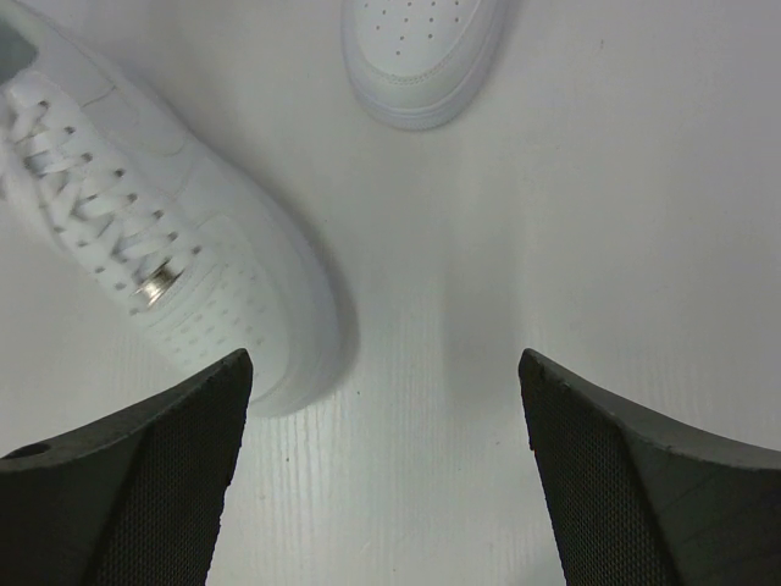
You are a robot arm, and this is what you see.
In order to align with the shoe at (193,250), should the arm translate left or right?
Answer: left
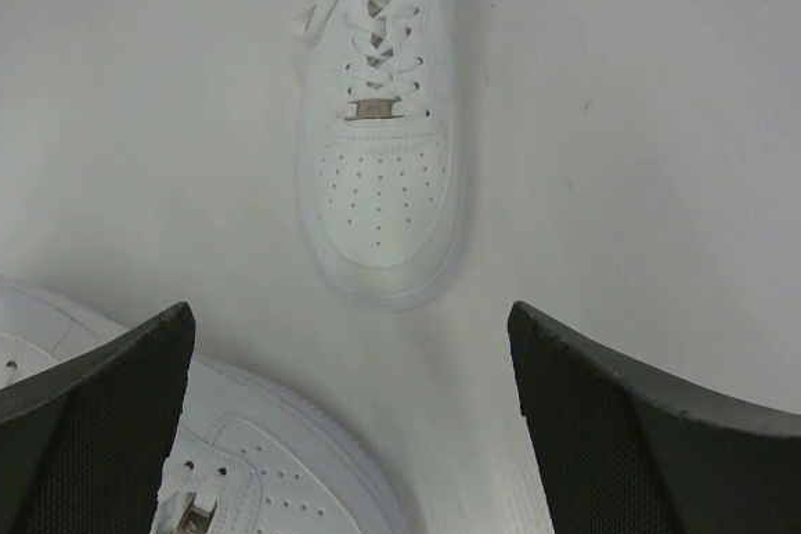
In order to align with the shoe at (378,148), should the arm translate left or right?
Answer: right
